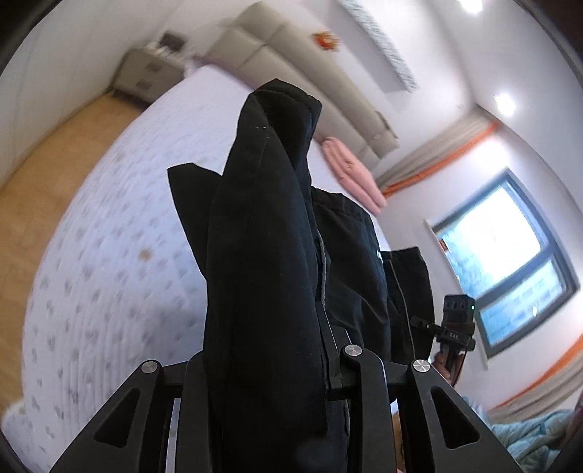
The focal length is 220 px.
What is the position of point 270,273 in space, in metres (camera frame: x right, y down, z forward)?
(-0.005, 0.008, 0.072)

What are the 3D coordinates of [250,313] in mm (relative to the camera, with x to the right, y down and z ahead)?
(-11, 20, 67)

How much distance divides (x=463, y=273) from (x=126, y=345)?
2467 millimetres

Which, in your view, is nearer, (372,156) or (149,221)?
(149,221)

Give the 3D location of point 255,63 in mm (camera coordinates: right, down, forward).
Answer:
(-210, -1236, 1118)

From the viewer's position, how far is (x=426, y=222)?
2081mm

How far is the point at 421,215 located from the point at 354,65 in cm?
168.6

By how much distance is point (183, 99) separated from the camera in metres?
0.537

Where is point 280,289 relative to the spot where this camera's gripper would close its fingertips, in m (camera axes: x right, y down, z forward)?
(-0.002, -0.022, -0.059)

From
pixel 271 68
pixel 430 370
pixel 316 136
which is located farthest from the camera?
pixel 316 136

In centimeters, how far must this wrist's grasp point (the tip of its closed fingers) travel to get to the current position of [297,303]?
6.0

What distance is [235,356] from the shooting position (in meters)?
0.062

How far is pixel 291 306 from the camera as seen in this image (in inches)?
2.82

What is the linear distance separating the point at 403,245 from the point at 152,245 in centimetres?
244.4

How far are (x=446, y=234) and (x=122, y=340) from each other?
2.580m

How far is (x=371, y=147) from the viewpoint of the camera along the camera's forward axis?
1.925 metres

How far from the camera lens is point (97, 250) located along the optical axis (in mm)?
203

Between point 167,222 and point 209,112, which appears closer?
point 167,222

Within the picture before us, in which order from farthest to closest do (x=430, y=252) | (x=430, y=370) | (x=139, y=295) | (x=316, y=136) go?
(x=430, y=252), (x=316, y=136), (x=139, y=295), (x=430, y=370)

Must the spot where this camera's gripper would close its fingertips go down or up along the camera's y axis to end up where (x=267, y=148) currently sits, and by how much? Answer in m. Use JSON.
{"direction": "up", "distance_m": 0.077}

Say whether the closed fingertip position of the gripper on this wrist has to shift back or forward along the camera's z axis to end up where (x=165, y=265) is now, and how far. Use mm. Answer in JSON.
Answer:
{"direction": "forward", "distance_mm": 146}

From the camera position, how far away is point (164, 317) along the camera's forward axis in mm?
237

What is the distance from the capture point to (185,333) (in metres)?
0.248

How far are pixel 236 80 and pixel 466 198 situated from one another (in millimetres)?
2374

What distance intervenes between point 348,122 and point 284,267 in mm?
2002

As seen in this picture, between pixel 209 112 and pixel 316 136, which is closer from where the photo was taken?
pixel 209 112

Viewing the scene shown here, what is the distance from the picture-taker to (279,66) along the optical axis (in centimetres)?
117.8
